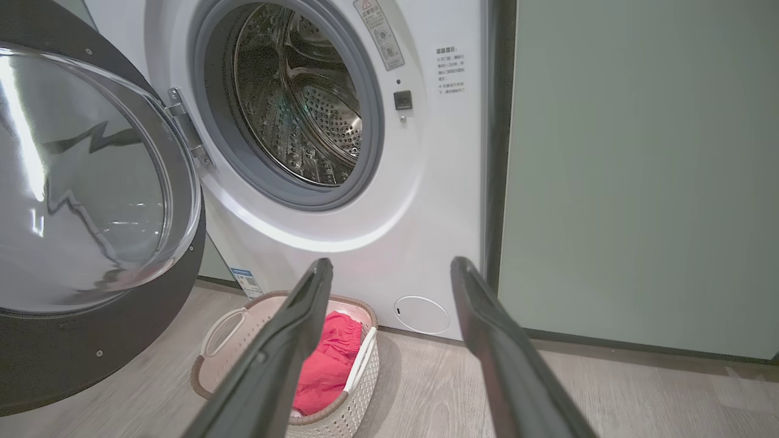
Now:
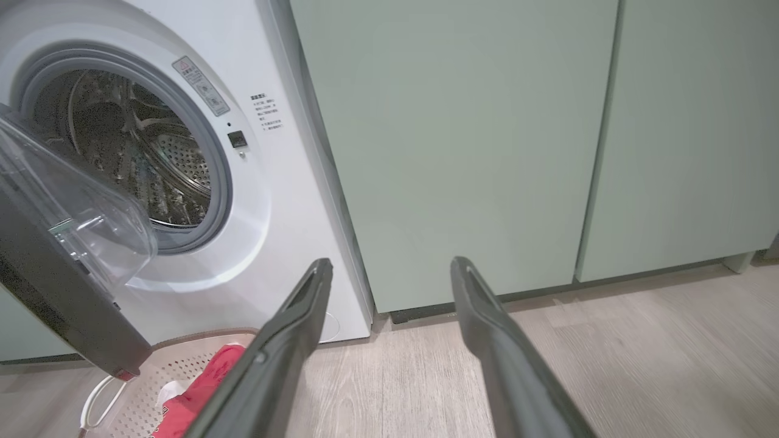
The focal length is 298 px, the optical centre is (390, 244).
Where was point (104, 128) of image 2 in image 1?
[264, 72]
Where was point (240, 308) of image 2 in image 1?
[354, 279]
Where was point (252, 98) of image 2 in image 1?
[437, 52]
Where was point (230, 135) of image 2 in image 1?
[396, 94]
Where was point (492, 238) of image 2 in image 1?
[687, 279]
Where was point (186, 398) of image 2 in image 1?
hidden
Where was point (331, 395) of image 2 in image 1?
[426, 394]
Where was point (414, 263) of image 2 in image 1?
[565, 283]
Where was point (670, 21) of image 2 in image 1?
out of view
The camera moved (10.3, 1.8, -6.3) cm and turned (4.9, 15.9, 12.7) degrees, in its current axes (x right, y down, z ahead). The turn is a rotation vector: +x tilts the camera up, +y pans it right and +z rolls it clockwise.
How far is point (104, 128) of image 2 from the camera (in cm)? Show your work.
In image 1: (264, 72)
Lens distortion: too large to triangulate
Depth ≈ 53.7 cm
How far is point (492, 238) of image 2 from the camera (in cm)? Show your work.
In image 1: (687, 279)
Lens distortion: too large to triangulate
Depth ≈ 55.8 cm
